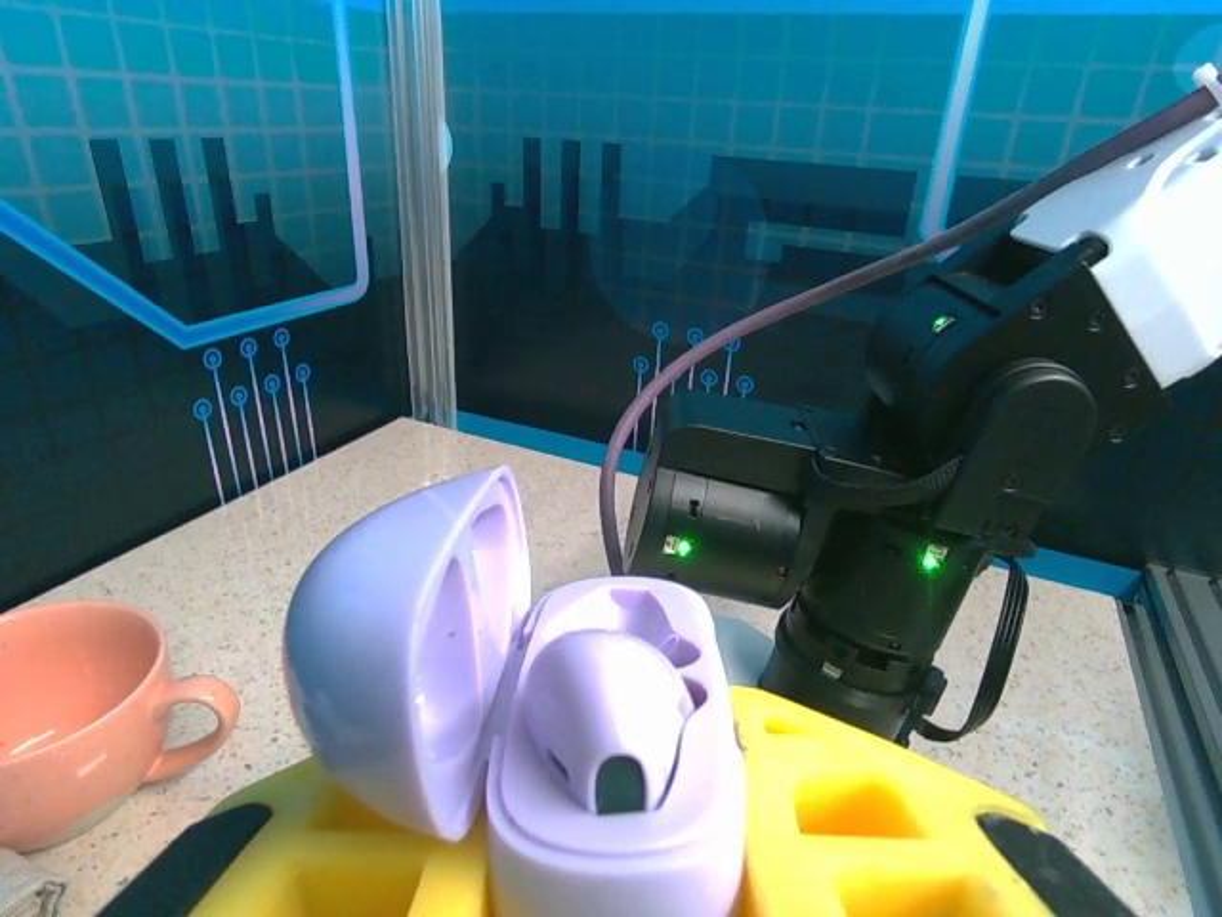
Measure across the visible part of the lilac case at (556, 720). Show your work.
Physical span ≈ 4.2 cm
Opposite edges: (336, 539), (740, 872)
Span in pixels = √((740 - 336)² + (872 - 539)²) = 524 px
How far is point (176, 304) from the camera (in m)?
0.581
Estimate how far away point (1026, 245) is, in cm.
23.6
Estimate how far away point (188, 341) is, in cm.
59.5
